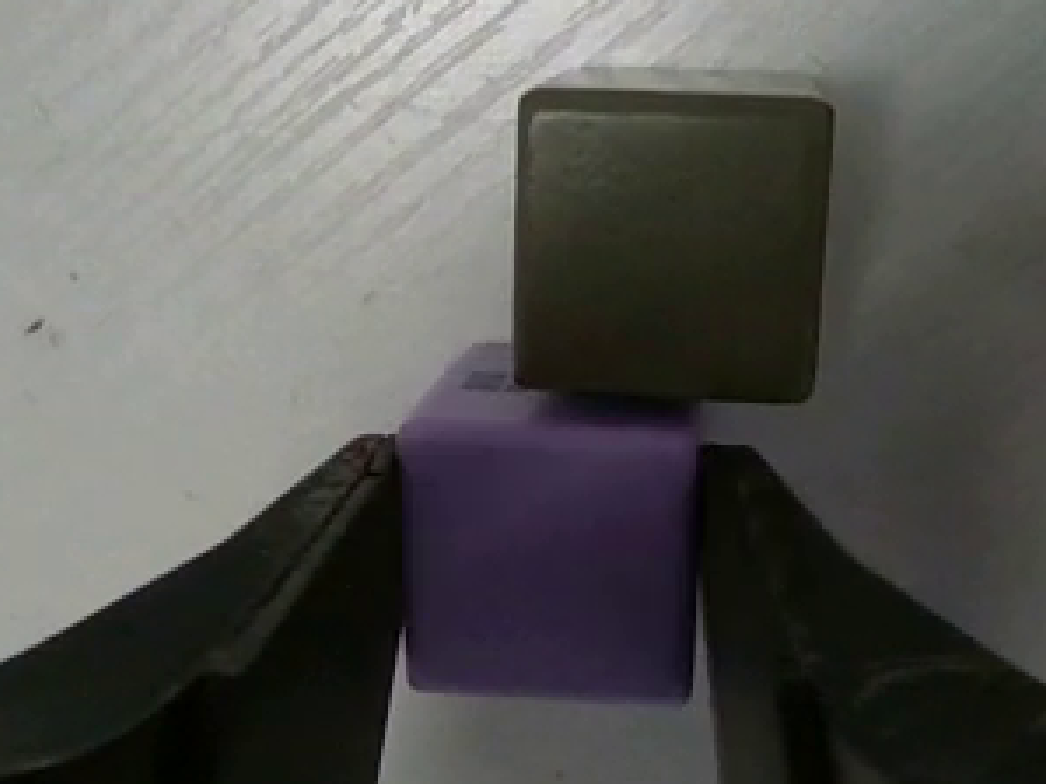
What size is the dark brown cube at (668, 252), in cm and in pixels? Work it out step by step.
Actual span ~ 3.0 cm
Edges: (661, 401), (678, 83)
Apparent span = sqrt((678 - 661)**2 + (401 - 83)**2) = 318 px
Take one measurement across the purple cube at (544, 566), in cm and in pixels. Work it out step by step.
Actual span ~ 3.1 cm
Edges: (542, 697), (548, 396)
Apparent span = sqrt((548 - 542)**2 + (697 - 396)**2) = 301 px
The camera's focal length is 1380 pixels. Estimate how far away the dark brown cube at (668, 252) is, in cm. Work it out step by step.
Depth = focal length * actual span / apparent span = 1380 * 3.0 / 318 = 13.0 cm
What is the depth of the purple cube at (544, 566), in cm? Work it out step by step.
Depth = focal length * actual span / apparent span = 1380 * 3.1 / 301 = 14.2 cm
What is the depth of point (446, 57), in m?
0.16
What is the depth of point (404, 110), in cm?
15.8
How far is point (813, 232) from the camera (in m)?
0.13
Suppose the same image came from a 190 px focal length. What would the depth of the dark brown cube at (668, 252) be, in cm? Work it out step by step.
Depth = focal length * actual span / apparent span = 190 * 3.0 / 318 = 1.8 cm
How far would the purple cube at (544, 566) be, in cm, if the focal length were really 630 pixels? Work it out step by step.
Depth = focal length * actual span / apparent span = 630 * 3.1 / 301 = 6.5 cm
